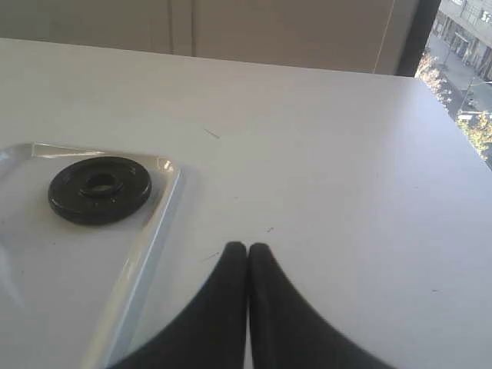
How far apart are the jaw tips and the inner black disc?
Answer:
27 centimeters
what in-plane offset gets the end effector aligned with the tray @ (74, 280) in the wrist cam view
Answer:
13 centimeters left; 11 centimeters down
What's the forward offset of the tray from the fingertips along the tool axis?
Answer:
14 centimeters
